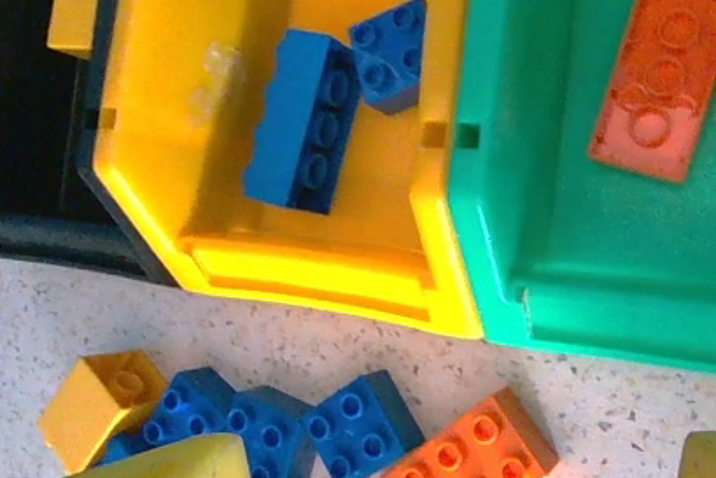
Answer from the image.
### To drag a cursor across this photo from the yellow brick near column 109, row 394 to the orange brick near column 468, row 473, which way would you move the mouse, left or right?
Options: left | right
right

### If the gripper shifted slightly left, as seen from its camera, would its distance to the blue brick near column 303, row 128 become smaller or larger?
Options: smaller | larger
smaller

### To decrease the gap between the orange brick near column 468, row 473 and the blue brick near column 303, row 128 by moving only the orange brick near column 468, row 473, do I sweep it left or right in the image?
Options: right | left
left

